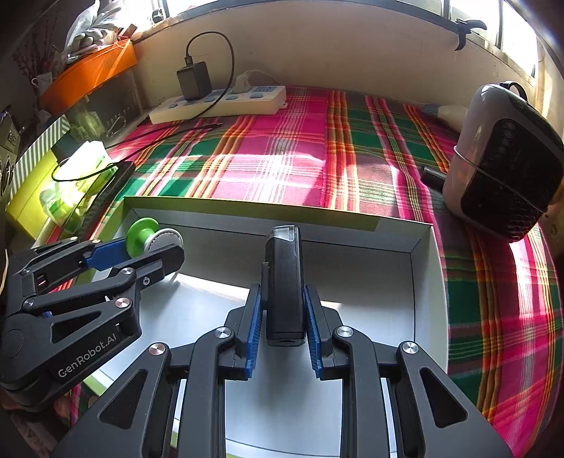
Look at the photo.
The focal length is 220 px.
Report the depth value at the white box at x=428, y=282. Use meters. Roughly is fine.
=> approximately 0.11 m
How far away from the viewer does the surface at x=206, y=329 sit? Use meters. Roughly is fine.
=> approximately 0.12 m
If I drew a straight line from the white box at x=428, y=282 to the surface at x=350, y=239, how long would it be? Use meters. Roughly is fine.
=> approximately 0.06 m
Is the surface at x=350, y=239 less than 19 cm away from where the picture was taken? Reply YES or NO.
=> YES
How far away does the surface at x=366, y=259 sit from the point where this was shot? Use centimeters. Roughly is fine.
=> approximately 14 cm
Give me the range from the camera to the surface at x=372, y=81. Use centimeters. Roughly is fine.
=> approximately 30 cm
